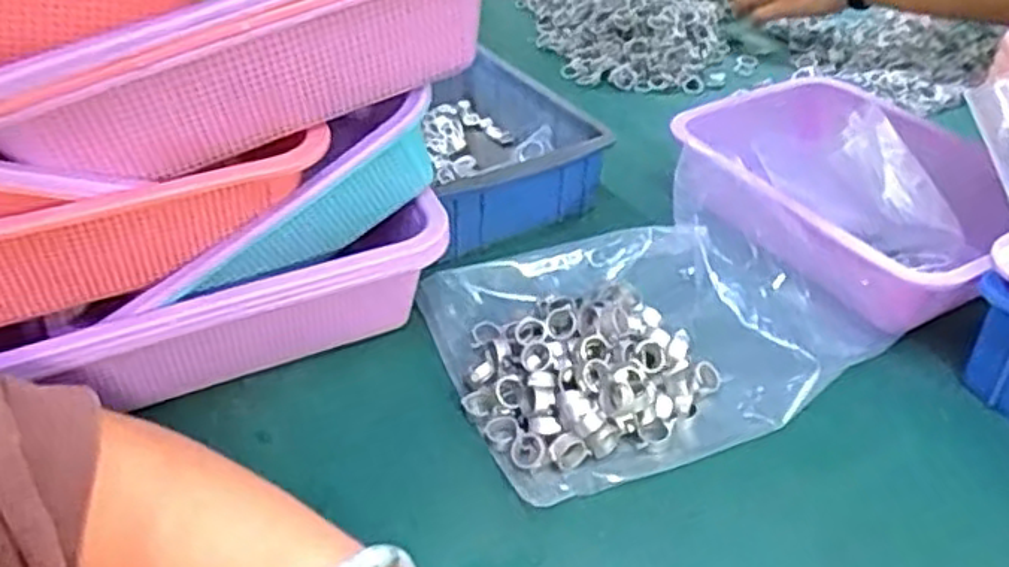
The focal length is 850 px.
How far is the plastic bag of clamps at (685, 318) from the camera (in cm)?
57.9
